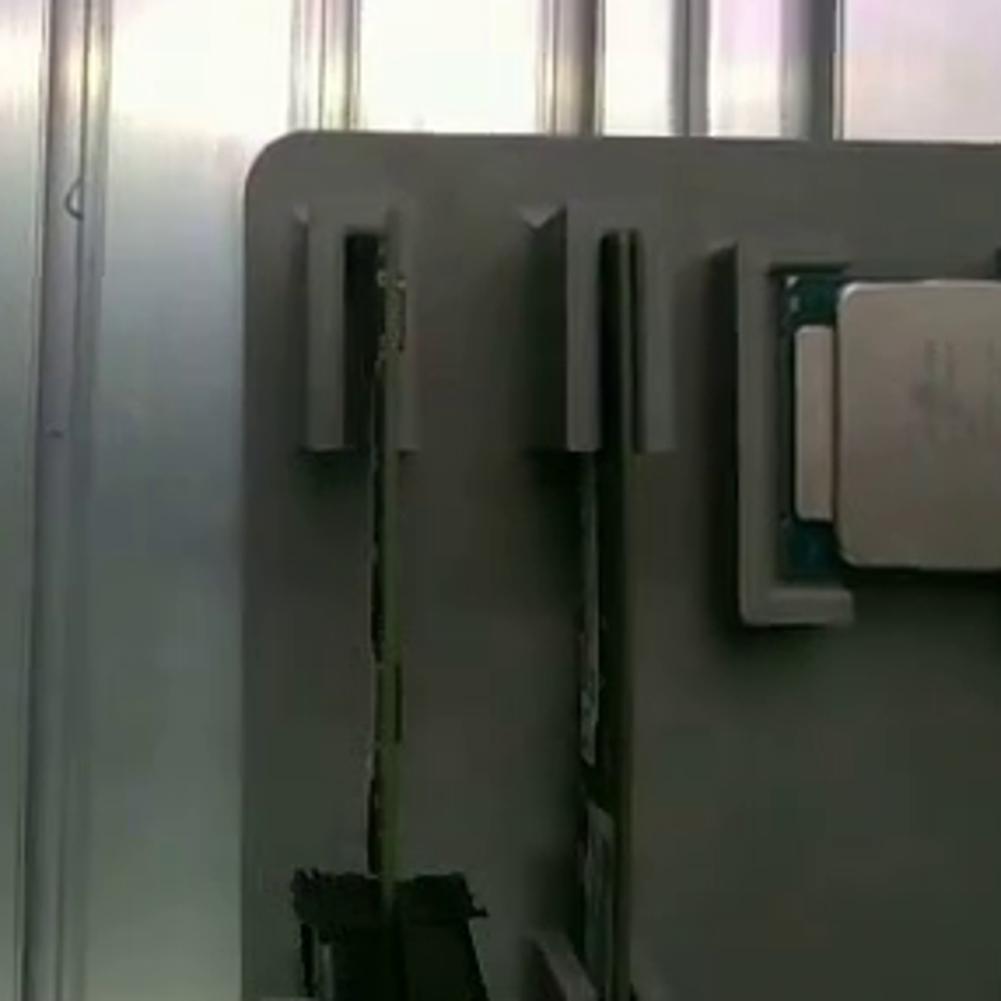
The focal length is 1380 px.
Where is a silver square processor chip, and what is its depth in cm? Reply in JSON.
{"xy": [957, 372], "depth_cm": 20.3}
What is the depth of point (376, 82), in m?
0.221
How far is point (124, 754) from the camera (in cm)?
21.5
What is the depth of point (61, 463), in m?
0.218
